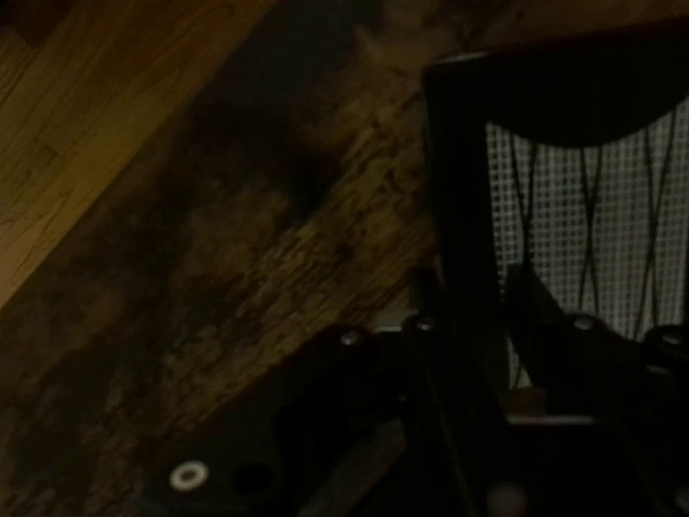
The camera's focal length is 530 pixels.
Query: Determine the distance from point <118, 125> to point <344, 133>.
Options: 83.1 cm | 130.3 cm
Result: 83.1 cm
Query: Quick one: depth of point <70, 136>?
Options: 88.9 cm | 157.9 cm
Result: 88.9 cm
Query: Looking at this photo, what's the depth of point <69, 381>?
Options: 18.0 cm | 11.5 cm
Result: 18.0 cm
